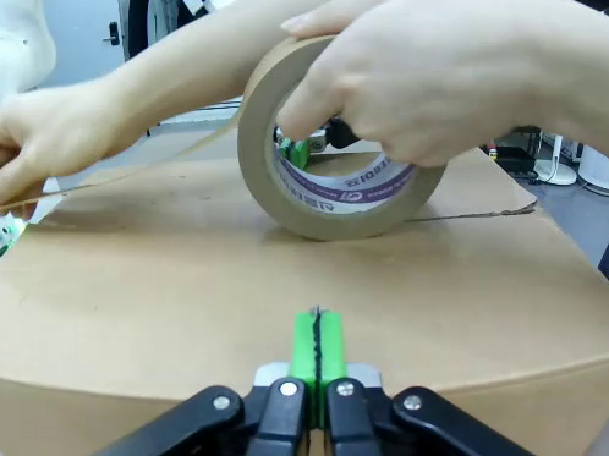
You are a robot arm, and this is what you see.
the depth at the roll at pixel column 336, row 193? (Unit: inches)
About 10.1 in from the camera.
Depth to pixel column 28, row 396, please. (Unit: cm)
15.3 cm or so.
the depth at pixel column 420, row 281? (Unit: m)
Roughly 0.202 m.
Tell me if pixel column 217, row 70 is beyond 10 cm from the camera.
Yes
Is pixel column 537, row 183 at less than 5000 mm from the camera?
Yes
